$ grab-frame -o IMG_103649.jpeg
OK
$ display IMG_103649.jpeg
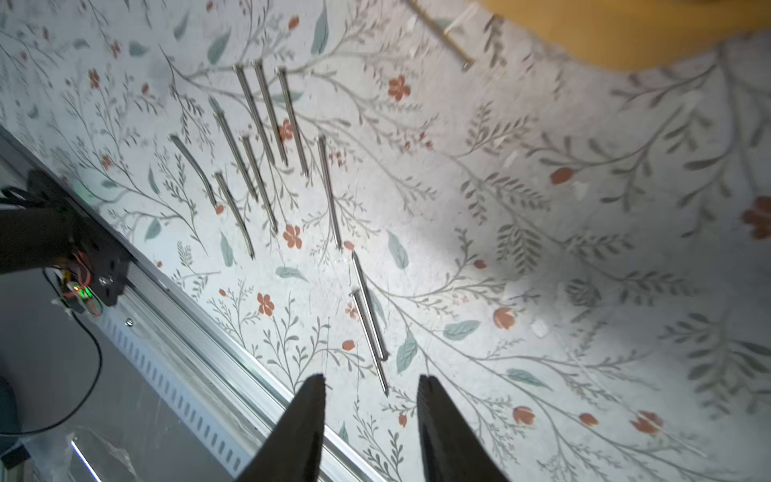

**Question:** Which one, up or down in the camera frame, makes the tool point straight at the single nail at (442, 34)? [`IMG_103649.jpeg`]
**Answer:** Shift up.

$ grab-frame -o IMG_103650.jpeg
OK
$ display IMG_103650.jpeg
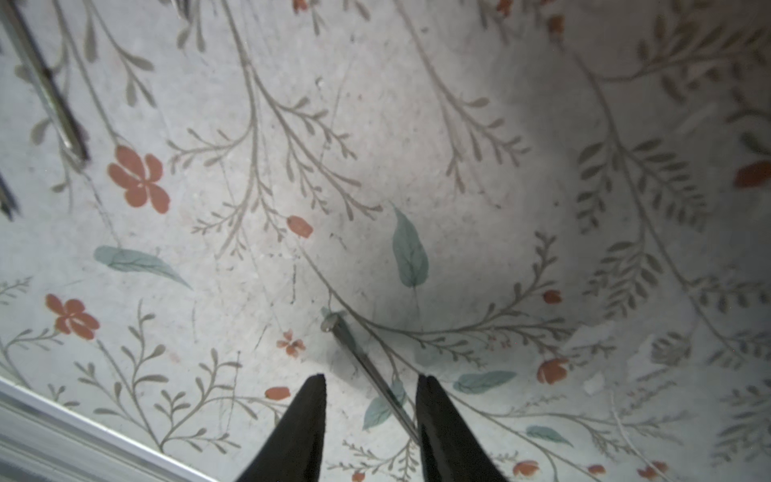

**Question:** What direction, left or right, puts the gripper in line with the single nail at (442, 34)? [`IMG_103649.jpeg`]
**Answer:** Right, no doubt.

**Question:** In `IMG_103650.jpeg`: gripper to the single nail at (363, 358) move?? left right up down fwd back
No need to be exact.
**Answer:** To get to the single nail at (363, 358): 0 cm left, 0 cm up and 1 cm forward.

